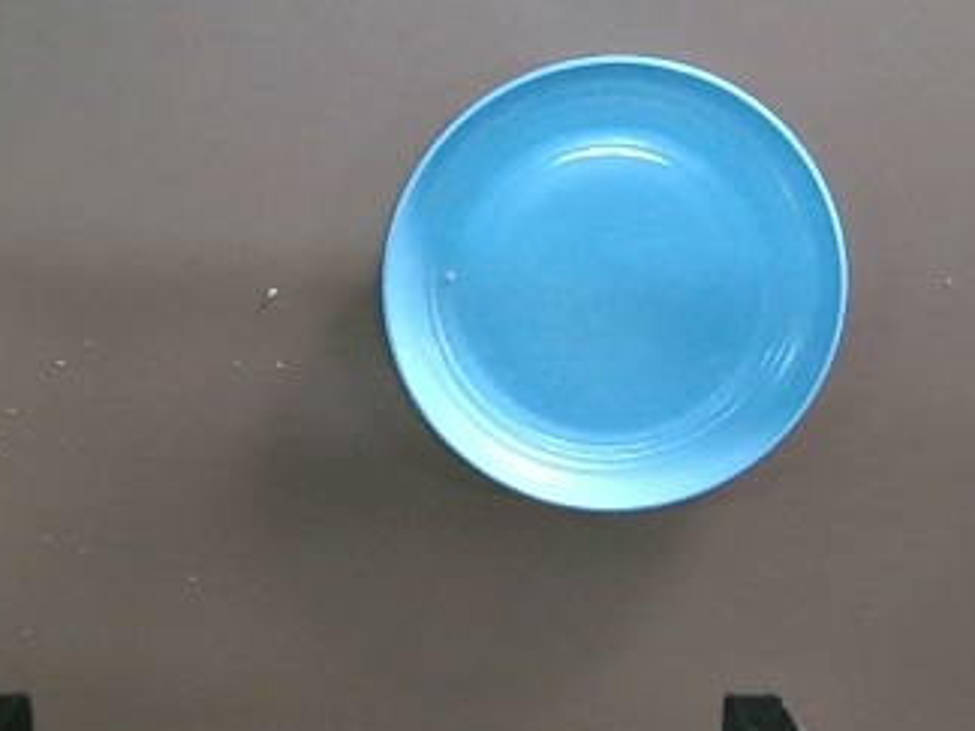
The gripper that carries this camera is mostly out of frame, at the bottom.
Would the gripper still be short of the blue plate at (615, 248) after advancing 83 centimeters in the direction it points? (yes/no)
no

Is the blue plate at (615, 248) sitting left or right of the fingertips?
Right, no doubt.

